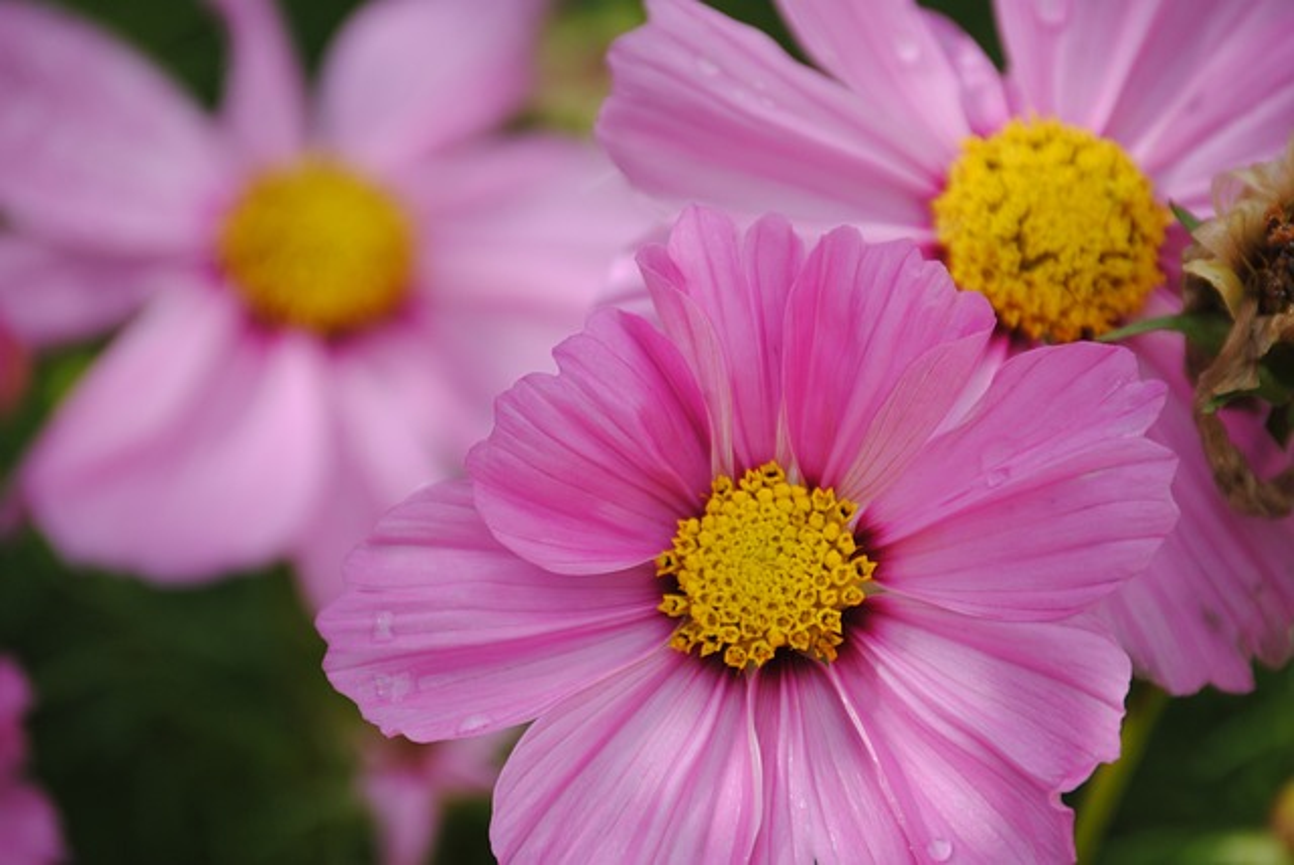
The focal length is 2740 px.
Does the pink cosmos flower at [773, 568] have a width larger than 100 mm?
no
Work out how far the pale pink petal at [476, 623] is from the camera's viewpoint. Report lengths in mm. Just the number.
208
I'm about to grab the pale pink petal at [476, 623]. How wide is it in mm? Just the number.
19
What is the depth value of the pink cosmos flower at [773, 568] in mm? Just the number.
213
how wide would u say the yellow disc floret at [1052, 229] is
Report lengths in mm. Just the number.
17
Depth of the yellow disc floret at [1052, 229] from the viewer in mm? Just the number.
227
